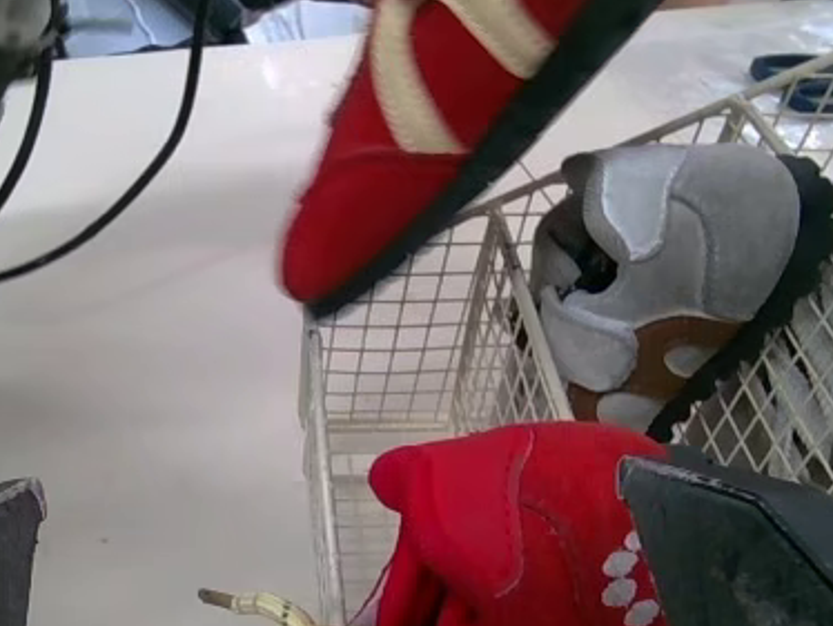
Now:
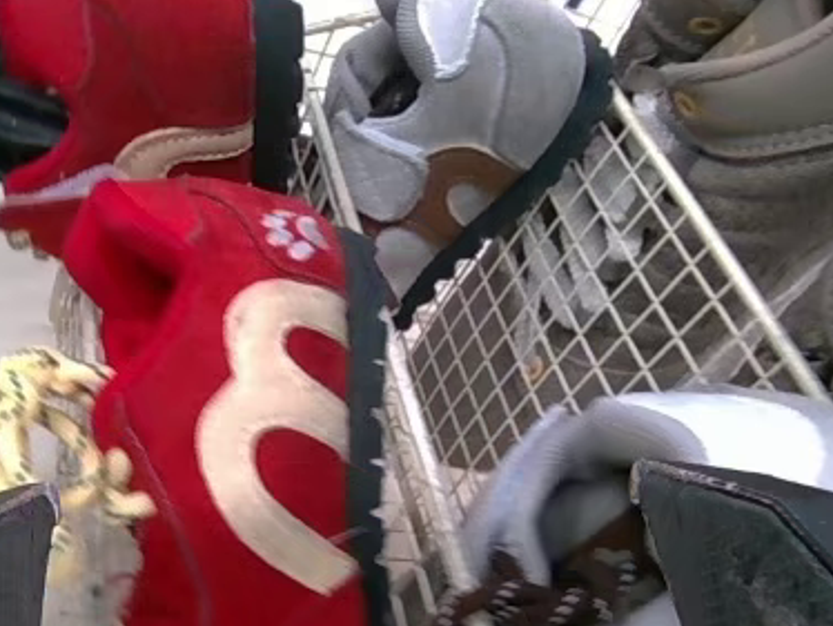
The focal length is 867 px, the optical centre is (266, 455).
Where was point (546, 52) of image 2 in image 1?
[750, 210]
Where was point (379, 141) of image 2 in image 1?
[585, 320]
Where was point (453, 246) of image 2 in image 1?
[681, 395]
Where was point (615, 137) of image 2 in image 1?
out of view
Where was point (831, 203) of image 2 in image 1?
out of view
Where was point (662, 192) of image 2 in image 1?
out of view
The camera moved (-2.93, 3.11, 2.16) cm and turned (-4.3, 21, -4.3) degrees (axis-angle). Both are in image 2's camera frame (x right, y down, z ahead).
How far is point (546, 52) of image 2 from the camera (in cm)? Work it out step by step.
Same point in image 1: (750, 210)
Lens distortion: too large to triangulate
Estimated depth ≈ 22.4 cm
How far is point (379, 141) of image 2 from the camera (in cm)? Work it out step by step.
Same point in image 1: (585, 320)
Lens distortion: small
With the camera's turn undone = (585, 320) rotated by (4.3, -21, 4.3) degrees = (267, 274)
Parallax in y = 274 - 141 = 133 px
Pixels from centre = 274 - 455 = -181 px
Depth = (focal length * move down - pixels from centre * move ahead) / parallax = (867 * 3.11 - (-181) * 2.16) / 133 = (2696.37 - (-390.96)) / 133 = 3087.33 / 133 = 23.2 cm
